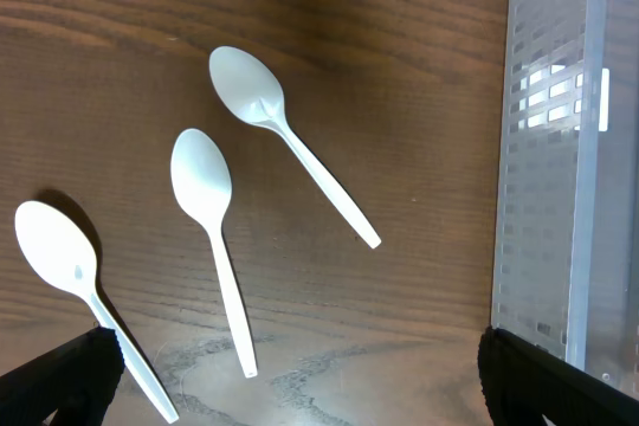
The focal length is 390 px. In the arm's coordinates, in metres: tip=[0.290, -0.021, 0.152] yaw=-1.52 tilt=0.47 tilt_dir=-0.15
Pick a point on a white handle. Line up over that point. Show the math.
White handle: at (230, 291)
Spot straight below the gripper: (269, 265)
Offset right in the image: about -0.026 m
Offset up in the image: about -0.018 m
Image right, in the arm's axes = (cos(yaw), sin(yaw)) = (cos(-1.52), sin(-1.52)) = (0.051, -0.999)
Image up, in the arm's axes = (-sin(yaw), cos(yaw)) = (0.999, 0.051)
Move = offset right * image right + offset up * image up = -0.026 * (0.051, -0.999) + (-0.018) * (0.999, 0.051) = (-0.019, 0.025) m
Goal = tip + move = (0.290, -0.021) + (-0.019, 0.025) = (0.271, 0.004) m
Length of the move = sqrt((-0.019)^2 + 0.025^2) = 0.031 m
Lined up to begin with (within 0.02 m)? 0.031 >= 0.02, so no
